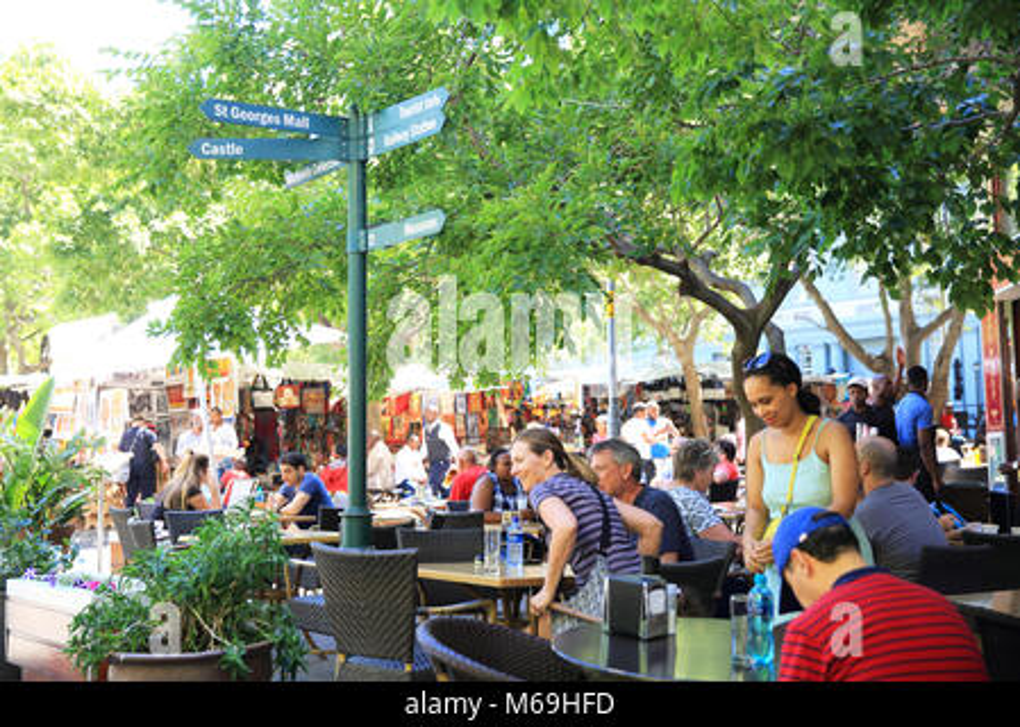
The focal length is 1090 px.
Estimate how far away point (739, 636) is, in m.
3.807
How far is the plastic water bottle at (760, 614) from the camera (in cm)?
365.0
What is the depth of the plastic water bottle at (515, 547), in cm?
696.1
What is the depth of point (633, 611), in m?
4.012
